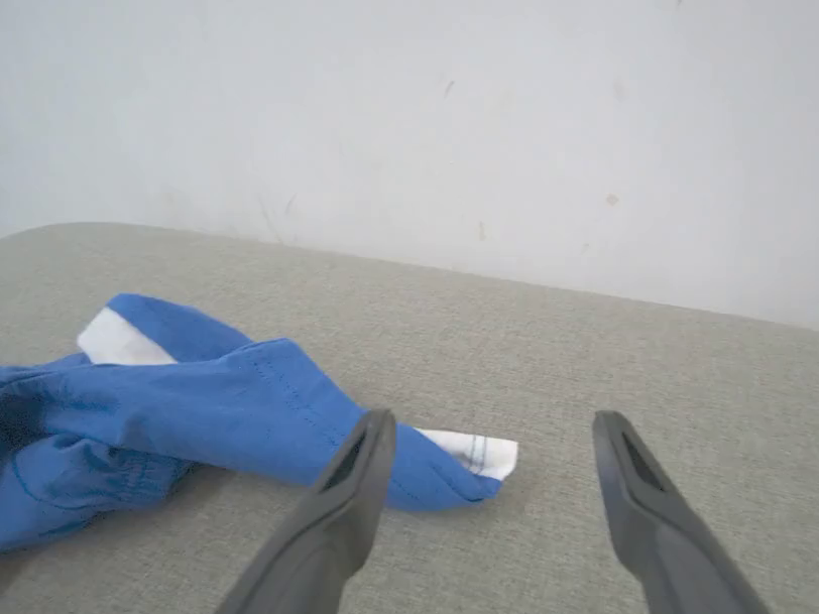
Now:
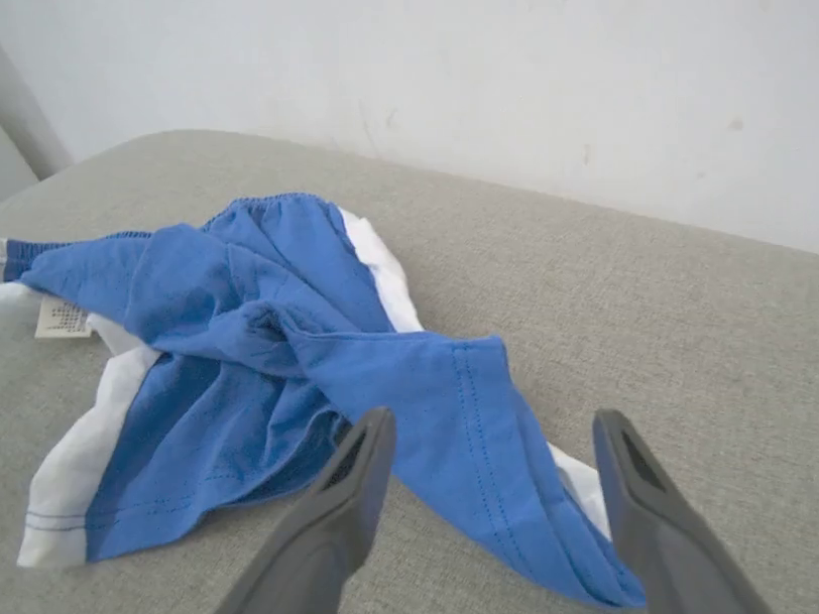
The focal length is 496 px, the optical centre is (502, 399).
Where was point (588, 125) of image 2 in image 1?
[479, 205]
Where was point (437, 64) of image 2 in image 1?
[330, 153]
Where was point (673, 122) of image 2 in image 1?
[555, 199]
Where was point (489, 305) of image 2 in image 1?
[381, 378]
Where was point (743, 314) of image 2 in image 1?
[629, 368]
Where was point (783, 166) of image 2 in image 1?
[657, 234]
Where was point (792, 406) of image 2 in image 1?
[680, 452]
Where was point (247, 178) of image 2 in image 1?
[131, 267]
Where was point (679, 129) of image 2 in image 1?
[561, 205]
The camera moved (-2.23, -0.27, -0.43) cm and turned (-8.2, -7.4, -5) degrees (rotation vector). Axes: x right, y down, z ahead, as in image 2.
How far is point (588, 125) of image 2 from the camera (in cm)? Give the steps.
Match in image 1: (479, 205)
Lens distortion: small
Corrected for the turn = (479, 205) rotated by (8.2, 7.4, 5) degrees = (565, 118)
Disparity in x = 565 - 588 = -23 px
Pixels from centre = 565 - 502 = 63 px
Depth = (focal length · move right - pixels from centre · move ahead) / disparity = (496 · (-2.23) - 63 · (-0.43)) / (-23) = (-1106.08 - (-27.09)) / (-23) = -1078.99 / (-23) = 46.9 cm
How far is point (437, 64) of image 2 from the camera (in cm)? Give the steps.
Match in image 1: (330, 153)
Lens distortion: small
Corrected for the turn = (330, 153) rotated by (8.2, 7.4, 5) degrees = (413, 55)
Disparity in x = 413 - 437 = -24 px
Pixels from centre = 413 - 502 = -89 px
Depth = (focal length · move right - pixels from centre · move ahead) / disparity = (496 · (-2.23) - (-89) · (-0.43)) / (-24) = (-1106.08 - 38.27) / (-24) = -1144.35 / (-24) = 47.7 cm
